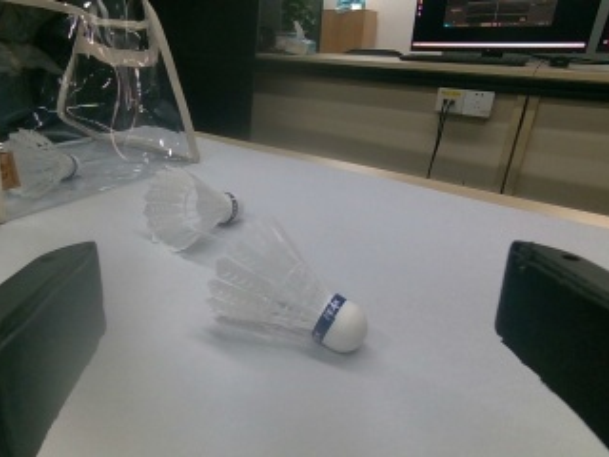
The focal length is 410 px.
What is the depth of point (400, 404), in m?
0.184
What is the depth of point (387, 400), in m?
0.186
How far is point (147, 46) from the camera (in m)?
0.450
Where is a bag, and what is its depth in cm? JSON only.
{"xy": [48, 119], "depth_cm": 37.5}
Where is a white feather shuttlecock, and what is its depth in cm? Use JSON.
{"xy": [44, 166], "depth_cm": 38.2}
